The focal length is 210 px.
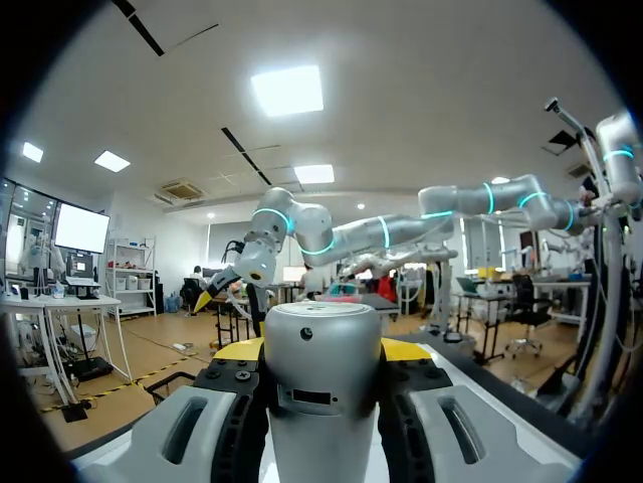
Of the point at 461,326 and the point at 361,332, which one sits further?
the point at 461,326

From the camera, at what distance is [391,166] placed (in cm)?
312.8

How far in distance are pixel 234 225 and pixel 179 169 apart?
100.17 inches

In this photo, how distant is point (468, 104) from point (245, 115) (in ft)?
7.85

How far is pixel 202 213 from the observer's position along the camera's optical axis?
15.064 feet

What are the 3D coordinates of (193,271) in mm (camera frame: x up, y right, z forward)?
(-606, -3651, 5008)

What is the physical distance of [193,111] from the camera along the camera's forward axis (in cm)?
153.9

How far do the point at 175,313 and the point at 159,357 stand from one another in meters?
2.79

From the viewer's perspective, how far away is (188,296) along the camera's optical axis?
4027 mm

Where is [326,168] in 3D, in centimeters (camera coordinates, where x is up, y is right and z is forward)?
(125.6, -0.6, 315.8)

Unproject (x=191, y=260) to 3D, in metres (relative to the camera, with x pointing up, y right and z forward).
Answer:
(-0.302, -3.705, 4.998)

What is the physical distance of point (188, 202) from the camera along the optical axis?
4.11 m

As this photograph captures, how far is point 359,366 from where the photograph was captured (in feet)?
0.24

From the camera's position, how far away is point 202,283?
4678 millimetres

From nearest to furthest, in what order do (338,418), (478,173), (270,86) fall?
(338,418)
(270,86)
(478,173)

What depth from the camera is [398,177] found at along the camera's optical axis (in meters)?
3.51

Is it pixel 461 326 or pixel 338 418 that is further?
pixel 461 326

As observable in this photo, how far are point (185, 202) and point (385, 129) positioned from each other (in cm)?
441.2

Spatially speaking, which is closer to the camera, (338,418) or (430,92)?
(338,418)

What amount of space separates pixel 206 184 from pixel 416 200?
4316mm

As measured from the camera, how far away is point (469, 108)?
152.4cm

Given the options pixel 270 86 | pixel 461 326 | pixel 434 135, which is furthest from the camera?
pixel 461 326

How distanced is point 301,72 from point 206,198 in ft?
12.08
